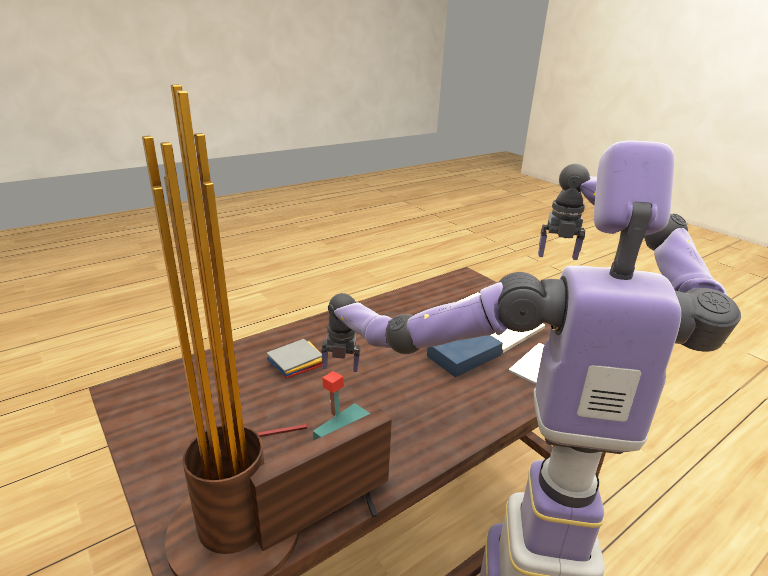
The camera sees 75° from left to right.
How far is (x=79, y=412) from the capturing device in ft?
7.870

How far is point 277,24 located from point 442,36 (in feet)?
9.477

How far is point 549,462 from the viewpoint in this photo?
1.085 meters

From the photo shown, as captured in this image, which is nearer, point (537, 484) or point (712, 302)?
point (712, 302)

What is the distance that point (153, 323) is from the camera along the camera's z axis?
310.7 centimetres

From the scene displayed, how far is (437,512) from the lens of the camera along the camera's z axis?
1.979 m

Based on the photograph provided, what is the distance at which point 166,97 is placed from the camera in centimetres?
609.6

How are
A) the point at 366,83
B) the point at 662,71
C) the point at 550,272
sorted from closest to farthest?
the point at 550,272 → the point at 662,71 → the point at 366,83

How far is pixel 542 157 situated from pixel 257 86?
150.20 inches

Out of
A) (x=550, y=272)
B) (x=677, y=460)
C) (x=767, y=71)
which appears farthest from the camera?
(x=767, y=71)

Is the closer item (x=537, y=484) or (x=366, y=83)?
(x=537, y=484)

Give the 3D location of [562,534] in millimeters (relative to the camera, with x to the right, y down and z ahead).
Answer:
(379, 523, 1071)

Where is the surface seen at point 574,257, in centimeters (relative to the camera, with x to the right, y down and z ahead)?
(44.7, -7.2, 118.6)

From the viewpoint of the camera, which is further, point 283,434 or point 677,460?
point 677,460

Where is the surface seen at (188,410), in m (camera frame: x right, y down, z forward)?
(-0.514, 0.322, 1.329)

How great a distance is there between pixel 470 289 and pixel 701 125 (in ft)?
13.582

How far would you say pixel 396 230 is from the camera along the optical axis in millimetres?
4638

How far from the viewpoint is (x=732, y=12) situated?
4360 millimetres

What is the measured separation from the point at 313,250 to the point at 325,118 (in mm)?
3972

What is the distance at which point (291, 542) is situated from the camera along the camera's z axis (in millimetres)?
985

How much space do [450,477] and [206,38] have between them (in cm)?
642.6

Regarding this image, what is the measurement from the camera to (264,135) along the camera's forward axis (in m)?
7.015

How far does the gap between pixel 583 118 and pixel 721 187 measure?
5.374 ft
